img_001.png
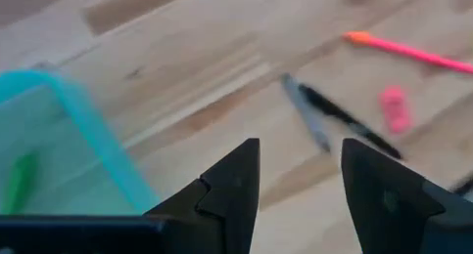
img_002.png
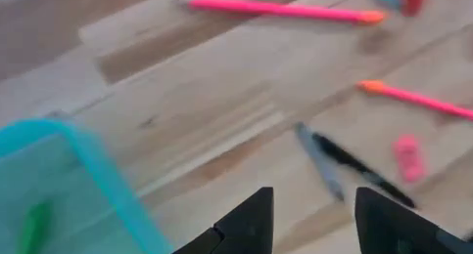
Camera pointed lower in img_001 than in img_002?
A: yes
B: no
A
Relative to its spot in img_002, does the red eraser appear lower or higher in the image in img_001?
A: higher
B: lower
A
